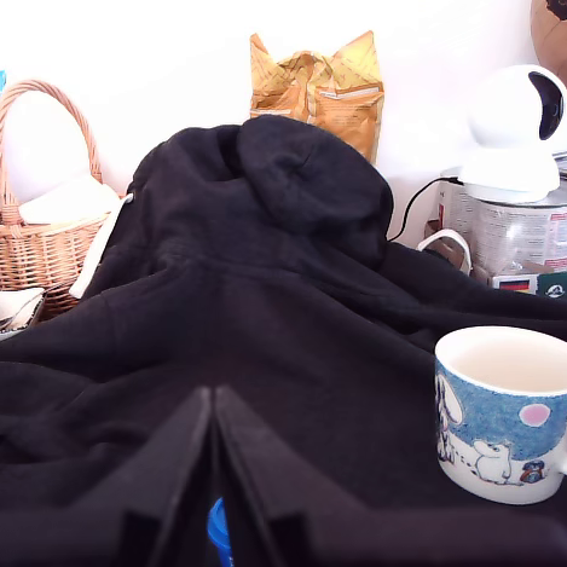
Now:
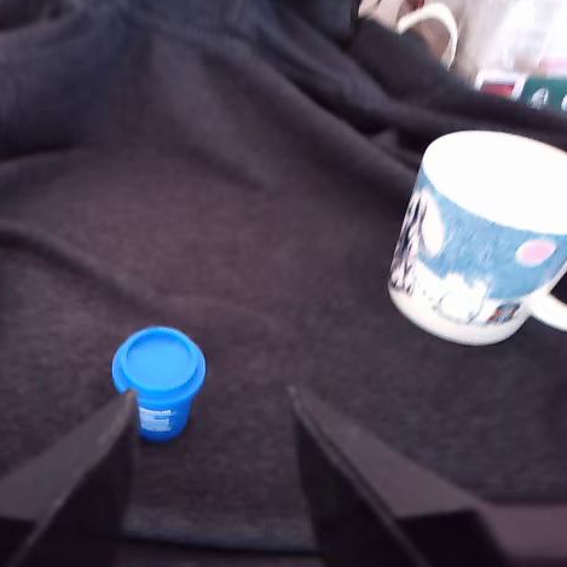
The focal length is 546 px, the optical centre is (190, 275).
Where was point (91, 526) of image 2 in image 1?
on the gripper
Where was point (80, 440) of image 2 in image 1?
on the gripper
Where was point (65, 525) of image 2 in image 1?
on the gripper
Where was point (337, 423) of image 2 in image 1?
on the gripper
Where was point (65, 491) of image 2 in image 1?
on the gripper
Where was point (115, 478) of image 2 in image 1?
on the gripper
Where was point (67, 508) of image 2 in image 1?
on the gripper
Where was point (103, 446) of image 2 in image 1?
on the gripper
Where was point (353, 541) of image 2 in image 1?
on the gripper
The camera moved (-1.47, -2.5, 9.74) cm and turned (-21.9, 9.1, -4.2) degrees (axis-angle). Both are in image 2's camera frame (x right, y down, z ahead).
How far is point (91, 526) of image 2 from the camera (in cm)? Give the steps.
In image 1: it moves with the camera, so can't triangulate
Estimated depth ≈ 9.8 cm
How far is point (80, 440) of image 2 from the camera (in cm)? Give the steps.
In image 1: it moves with the camera, so can't triangulate
Estimated depth ≈ 10.3 cm
